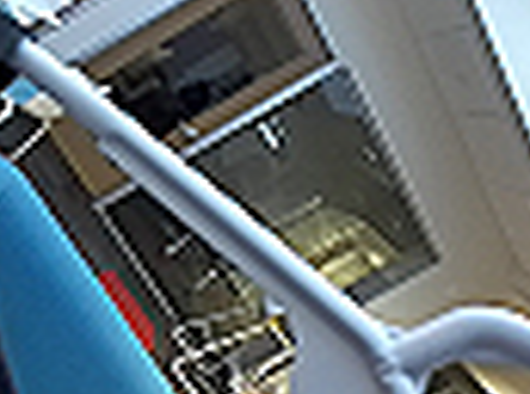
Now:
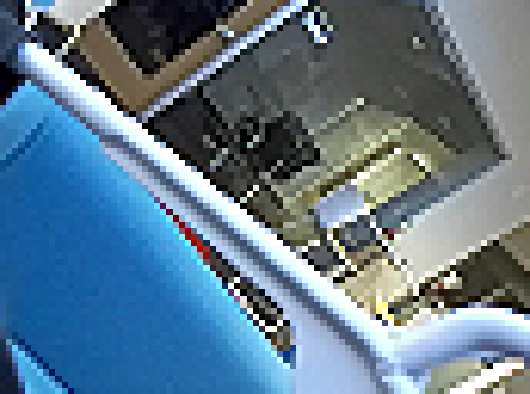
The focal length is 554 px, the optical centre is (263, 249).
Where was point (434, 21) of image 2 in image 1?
[372, 134]
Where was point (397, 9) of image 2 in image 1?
[340, 119]
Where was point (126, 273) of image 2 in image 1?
[55, 323]
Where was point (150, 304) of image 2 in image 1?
[73, 351]
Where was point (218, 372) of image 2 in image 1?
out of view
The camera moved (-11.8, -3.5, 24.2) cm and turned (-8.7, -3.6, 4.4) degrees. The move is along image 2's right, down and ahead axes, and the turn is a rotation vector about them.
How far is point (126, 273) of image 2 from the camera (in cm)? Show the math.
Match in image 1: (55, 323)
Lens distortion: small
With the camera's turn undone = (55, 323) rotated by (8.7, 3.6, -4.4) degrees = (99, 252)
Disparity in x = 99 - 126 = -27 px
Pixels from centre = 99 - 263 = -164 px
Depth = (focal length · move right - pixels from centre · move ahead) / disparity = (554 · (-11.8) - (-164) · 24.2) / (-27) = (-6537.2 - (-3968.8)) / (-27) = -2568.4 / (-27) = 95.1 cm
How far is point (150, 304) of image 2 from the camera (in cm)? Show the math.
Match in image 1: (73, 351)
Lens distortion: small
With the camera's turn undone = (73, 351) rotated by (8.7, 3.6, -4.4) degrees = (119, 277)
Disparity in x = 119 - 150 = -31 px
Pixels from centre = 119 - 263 = -144 px
Depth = (focal length · move right - pixels from centre · move ahead) / disparity = (554 · (-11.8) - (-144) · 24.2) / (-31) = (-6537.2 - (-3484.8)) / (-31) = -3052.4 / (-31) = 98.5 cm
